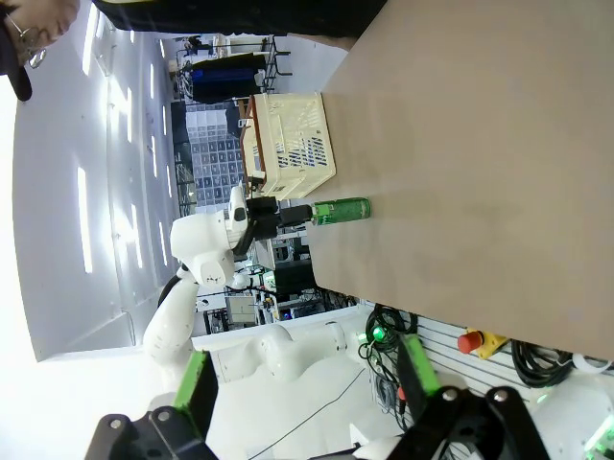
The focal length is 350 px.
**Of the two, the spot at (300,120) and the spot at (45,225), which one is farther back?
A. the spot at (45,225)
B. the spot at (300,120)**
A

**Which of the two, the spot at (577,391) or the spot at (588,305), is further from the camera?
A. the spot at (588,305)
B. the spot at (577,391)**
B

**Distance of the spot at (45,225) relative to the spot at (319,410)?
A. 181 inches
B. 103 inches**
B

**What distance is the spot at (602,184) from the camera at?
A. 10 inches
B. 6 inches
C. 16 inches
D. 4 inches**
A

